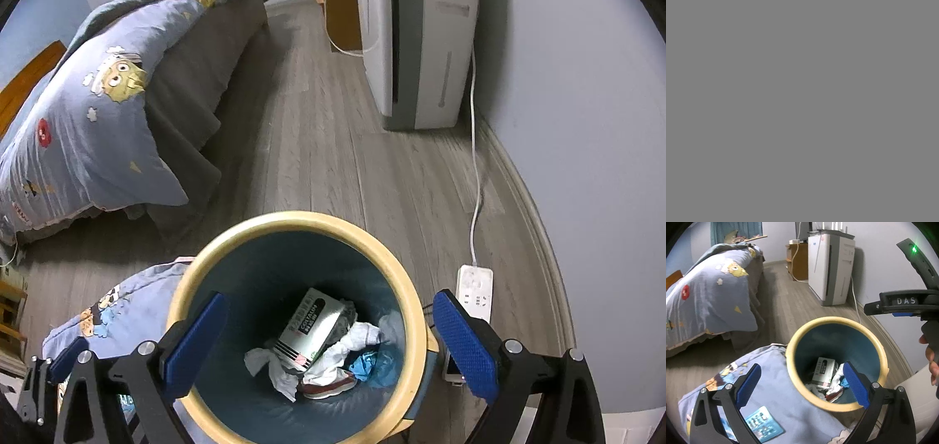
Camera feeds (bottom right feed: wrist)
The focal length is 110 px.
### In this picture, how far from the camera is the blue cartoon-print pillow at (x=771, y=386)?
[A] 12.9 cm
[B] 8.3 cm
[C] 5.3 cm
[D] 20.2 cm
D

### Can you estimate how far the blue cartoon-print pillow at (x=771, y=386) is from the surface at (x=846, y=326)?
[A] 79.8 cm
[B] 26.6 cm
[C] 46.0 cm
B

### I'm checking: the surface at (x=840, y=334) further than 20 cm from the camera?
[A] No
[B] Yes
B

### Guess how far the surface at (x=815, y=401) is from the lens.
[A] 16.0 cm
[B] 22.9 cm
A

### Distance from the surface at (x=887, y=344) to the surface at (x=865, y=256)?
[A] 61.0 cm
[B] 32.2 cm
A

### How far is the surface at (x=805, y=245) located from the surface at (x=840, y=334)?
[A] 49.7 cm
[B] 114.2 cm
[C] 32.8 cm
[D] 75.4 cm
B

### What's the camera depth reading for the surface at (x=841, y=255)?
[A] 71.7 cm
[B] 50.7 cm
B

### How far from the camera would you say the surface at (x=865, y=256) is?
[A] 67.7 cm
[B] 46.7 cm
B

